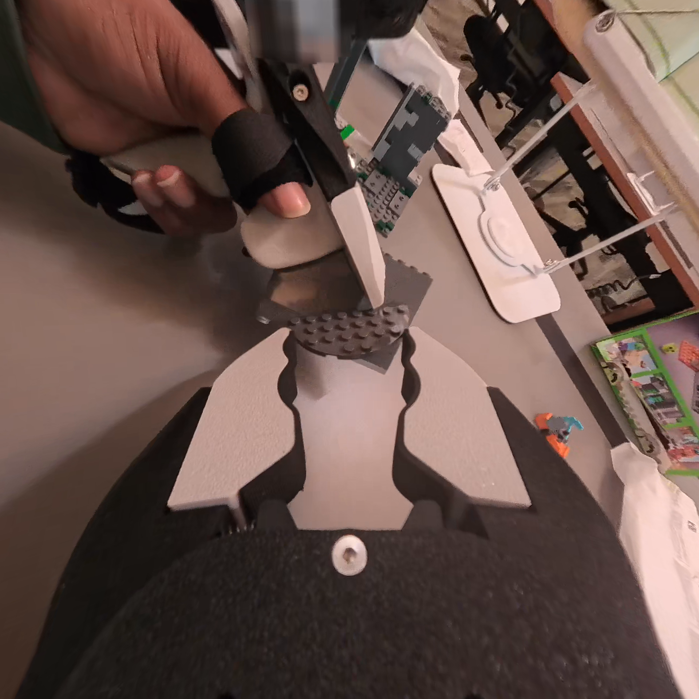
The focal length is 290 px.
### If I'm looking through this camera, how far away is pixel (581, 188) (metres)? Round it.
Around 1.34 metres

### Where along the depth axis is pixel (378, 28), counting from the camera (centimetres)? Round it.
Around 16 centimetres

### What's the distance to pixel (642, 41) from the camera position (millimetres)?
Around 228 millimetres

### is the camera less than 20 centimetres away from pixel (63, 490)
Yes

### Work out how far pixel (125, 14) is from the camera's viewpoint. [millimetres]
Around 98 millimetres

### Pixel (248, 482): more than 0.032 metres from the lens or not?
Yes

